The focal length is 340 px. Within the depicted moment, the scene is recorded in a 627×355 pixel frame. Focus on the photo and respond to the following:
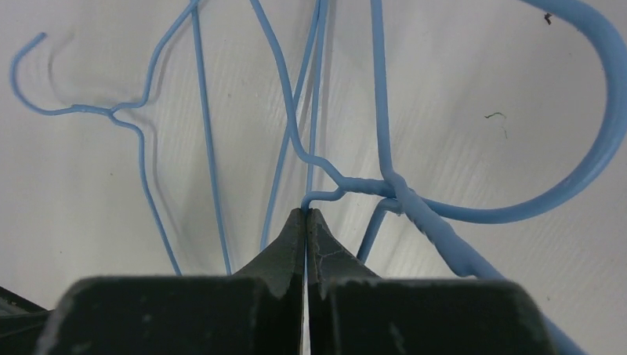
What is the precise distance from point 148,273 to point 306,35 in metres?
0.23

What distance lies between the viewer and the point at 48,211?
30.2 cm

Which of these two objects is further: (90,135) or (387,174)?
(90,135)

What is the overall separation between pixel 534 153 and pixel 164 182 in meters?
0.25

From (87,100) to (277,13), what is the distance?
169mm

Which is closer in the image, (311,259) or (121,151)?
(311,259)

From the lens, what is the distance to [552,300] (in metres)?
0.21

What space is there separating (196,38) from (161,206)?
13.2 cm

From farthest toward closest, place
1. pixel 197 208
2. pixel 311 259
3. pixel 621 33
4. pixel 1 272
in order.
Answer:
pixel 1 272
pixel 197 208
pixel 621 33
pixel 311 259

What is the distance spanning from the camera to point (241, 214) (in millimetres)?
253

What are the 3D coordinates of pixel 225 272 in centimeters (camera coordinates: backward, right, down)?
(-27.0, -7.1, 7.6)

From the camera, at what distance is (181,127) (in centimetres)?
24.7

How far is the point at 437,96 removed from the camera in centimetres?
20.0

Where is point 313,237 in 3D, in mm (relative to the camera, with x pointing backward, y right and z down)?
(-106, 0, 19)

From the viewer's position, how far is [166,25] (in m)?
0.23

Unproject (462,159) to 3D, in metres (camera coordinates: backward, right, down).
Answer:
(-0.205, 0.090, -0.011)

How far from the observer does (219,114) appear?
237 mm

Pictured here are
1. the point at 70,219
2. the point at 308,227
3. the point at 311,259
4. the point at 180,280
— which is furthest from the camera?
the point at 70,219

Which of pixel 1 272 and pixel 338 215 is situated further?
pixel 1 272

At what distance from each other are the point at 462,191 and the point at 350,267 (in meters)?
0.15

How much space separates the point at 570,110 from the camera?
0.18 m

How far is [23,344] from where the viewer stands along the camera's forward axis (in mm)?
151

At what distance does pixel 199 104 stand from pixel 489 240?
213mm
